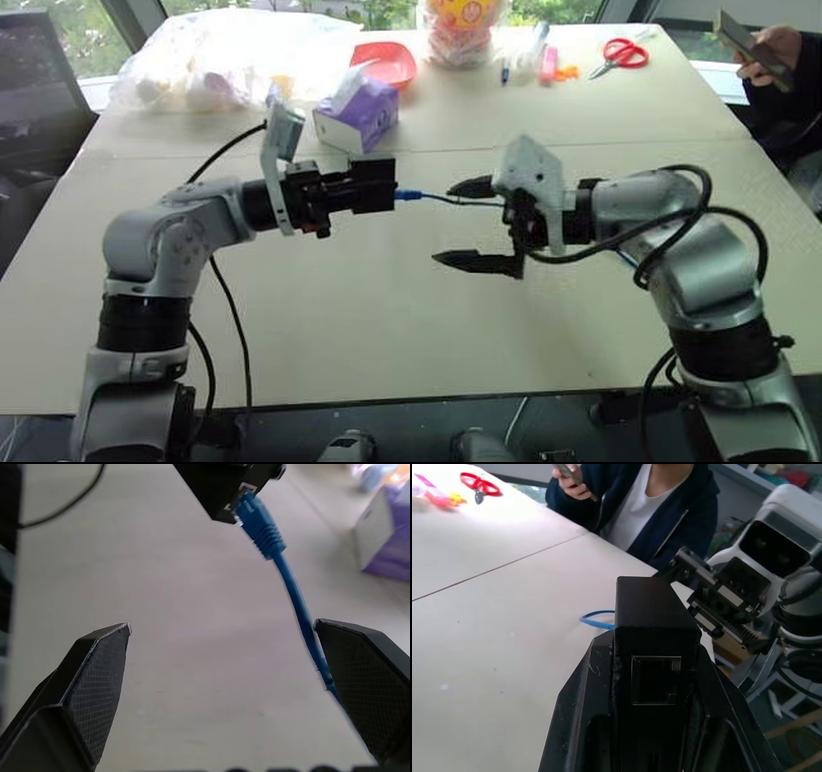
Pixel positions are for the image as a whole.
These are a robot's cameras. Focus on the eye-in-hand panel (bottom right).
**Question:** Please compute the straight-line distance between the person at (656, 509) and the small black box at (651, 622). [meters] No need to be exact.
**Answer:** 0.78m

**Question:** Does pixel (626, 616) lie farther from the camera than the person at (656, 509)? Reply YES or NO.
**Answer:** NO

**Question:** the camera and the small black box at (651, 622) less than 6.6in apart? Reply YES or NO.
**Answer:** YES

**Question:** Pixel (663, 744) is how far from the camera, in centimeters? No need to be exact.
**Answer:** 7cm

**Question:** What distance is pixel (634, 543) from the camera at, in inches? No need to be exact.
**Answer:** 32in

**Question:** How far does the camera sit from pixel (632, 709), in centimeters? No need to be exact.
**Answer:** 7cm

